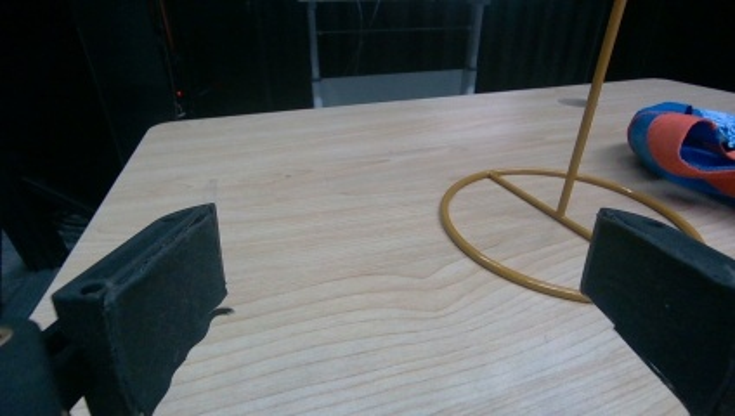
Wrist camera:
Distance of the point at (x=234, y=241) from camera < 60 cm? Yes.
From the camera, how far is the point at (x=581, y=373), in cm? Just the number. 15.6
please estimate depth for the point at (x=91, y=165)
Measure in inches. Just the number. 46.0
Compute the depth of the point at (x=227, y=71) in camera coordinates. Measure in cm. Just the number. 162.4
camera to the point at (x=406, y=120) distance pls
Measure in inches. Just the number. 18.0
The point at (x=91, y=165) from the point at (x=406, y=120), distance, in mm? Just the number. 1159
